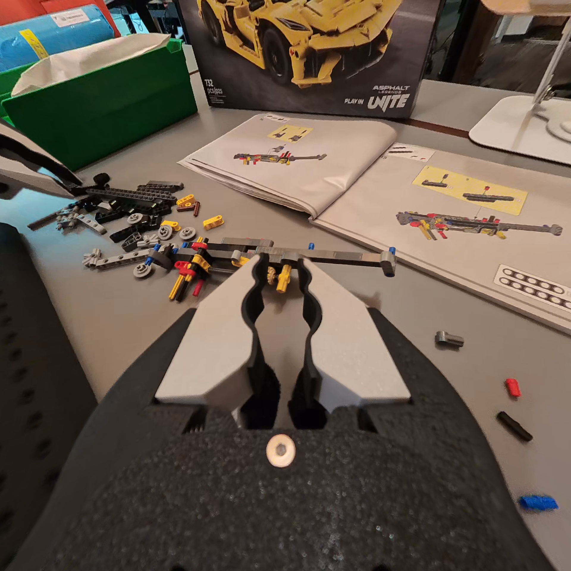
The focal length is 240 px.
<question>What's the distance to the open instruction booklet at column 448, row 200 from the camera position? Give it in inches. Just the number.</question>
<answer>9.9</answer>
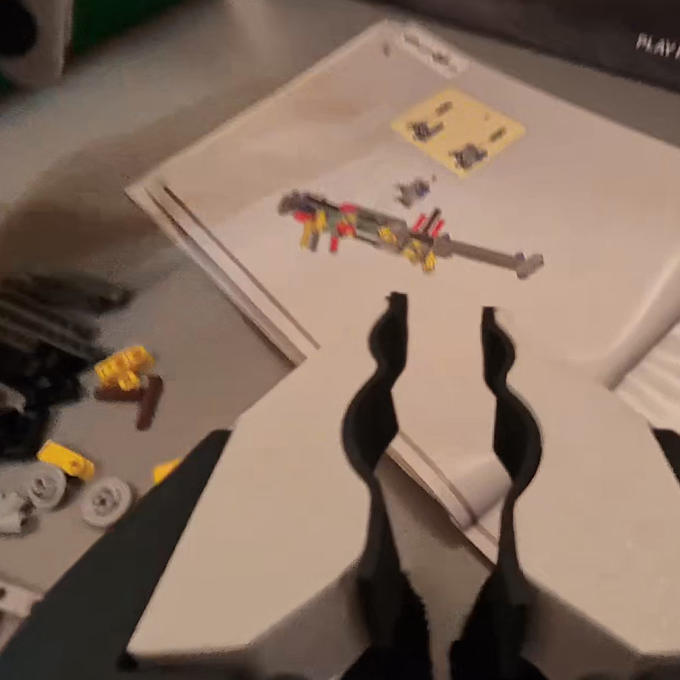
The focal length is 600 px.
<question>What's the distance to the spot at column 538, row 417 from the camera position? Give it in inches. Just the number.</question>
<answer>3.6</answer>
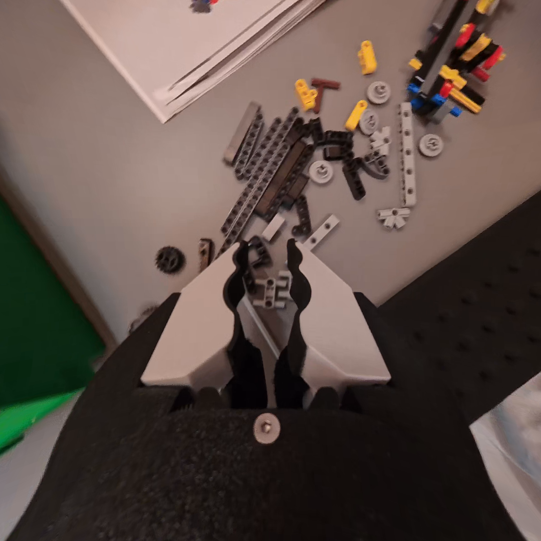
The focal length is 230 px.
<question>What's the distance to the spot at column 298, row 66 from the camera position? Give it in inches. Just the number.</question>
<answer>7.6</answer>
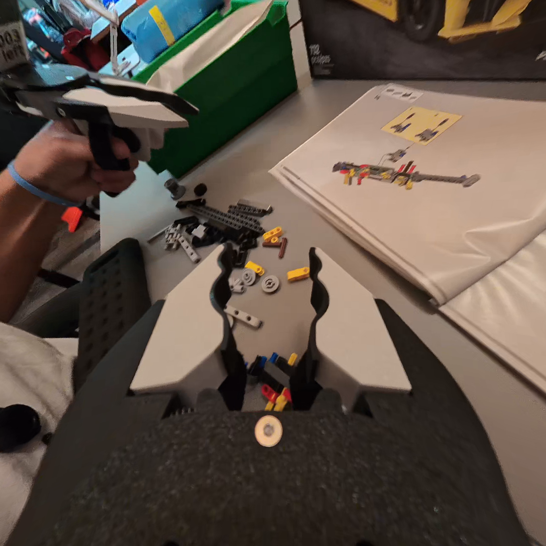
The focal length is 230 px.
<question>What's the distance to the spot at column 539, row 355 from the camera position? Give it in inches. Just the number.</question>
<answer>5.5</answer>
